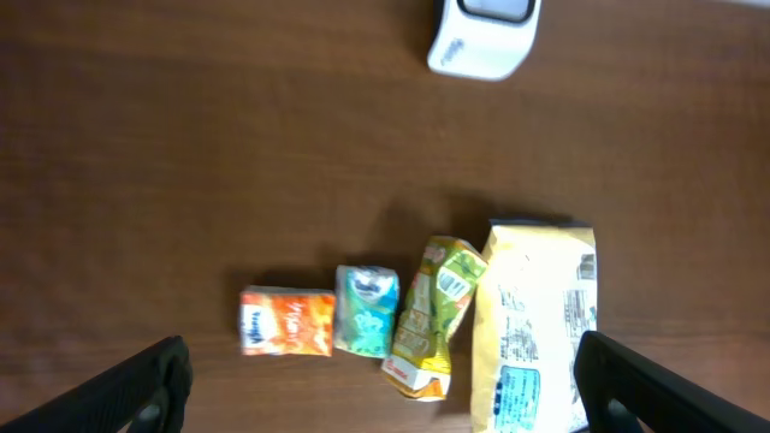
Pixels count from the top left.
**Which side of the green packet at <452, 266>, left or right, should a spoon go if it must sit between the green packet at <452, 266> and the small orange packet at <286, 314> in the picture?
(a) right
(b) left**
(b)

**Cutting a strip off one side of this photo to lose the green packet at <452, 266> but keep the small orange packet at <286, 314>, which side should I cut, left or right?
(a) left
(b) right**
(b)

